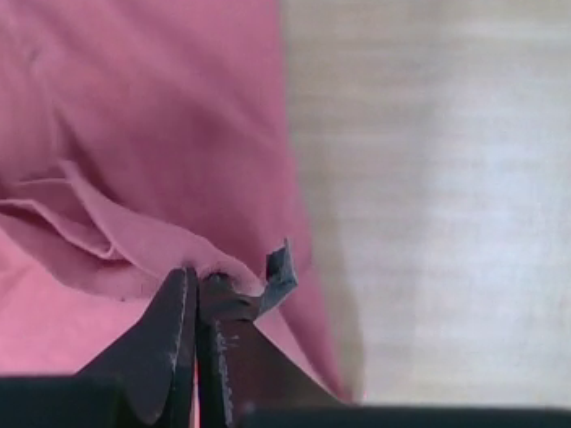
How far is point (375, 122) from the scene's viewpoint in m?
0.25

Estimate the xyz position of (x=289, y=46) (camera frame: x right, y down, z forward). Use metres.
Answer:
(0.001, -0.063, 0.240)

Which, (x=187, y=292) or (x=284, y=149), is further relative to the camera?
(x=284, y=149)

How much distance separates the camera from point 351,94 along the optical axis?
0.24 meters

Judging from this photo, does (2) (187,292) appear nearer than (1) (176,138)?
Yes

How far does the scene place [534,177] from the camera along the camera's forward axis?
0.25 m

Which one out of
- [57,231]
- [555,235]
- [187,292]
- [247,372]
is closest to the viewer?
[247,372]

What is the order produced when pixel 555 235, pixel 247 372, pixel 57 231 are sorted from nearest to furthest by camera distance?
1. pixel 247 372
2. pixel 57 231
3. pixel 555 235

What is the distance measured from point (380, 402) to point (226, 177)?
118 millimetres

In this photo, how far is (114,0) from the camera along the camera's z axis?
0.23 metres

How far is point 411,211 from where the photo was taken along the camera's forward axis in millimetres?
255

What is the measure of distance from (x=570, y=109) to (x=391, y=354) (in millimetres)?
117

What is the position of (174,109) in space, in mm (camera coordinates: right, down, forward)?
(-43, -40, 241)

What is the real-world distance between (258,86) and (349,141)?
41 mm

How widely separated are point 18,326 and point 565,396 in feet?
0.74

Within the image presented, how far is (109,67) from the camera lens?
238mm

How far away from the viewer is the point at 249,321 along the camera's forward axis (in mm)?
109

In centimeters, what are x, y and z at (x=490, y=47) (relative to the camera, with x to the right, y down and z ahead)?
(7.3, -6.0, 23.7)

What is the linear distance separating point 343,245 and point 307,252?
15 mm

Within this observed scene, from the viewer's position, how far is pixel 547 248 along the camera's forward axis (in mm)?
256

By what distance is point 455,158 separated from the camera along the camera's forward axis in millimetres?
249

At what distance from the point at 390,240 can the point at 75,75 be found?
140 mm
